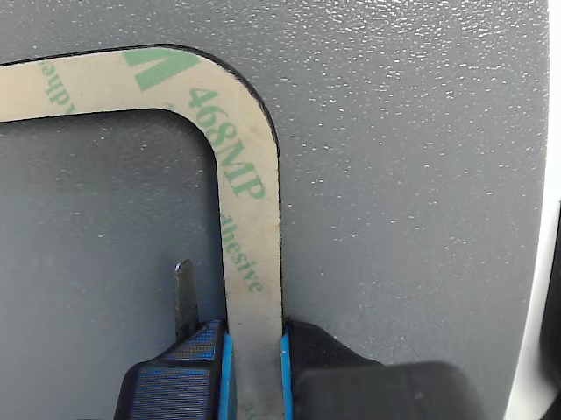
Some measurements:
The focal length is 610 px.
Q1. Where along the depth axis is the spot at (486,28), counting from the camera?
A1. 10.5 centimetres

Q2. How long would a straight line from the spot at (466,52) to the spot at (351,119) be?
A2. 2.6 centimetres

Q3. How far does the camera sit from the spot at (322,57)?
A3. 10.8 centimetres

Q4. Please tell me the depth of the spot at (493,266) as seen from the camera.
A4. 12.9 centimetres

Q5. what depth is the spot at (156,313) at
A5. 13.1 centimetres

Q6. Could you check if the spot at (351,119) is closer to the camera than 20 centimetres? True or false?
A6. True

